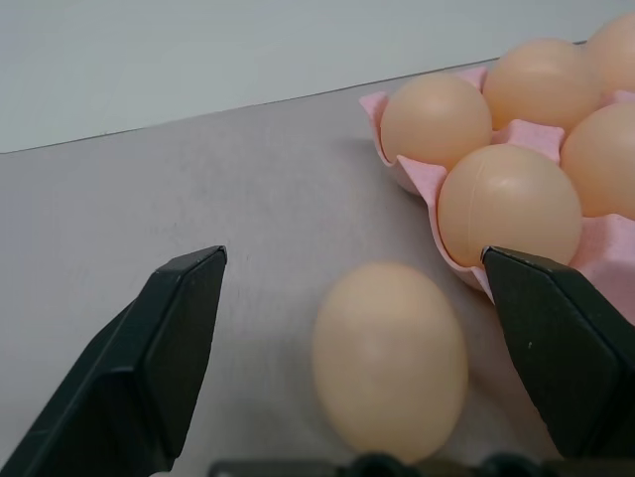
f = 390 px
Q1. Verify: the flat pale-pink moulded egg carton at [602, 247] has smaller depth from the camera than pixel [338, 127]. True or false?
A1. true

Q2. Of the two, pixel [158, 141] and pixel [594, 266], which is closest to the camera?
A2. pixel [594, 266]

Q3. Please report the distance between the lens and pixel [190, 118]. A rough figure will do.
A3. 7 inches

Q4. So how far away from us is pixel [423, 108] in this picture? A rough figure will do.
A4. 5 inches

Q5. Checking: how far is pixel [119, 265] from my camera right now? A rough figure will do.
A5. 5 inches

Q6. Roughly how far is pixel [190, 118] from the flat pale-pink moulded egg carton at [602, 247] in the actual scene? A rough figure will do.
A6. 7 inches

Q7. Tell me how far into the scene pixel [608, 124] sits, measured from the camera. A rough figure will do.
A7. 5 inches

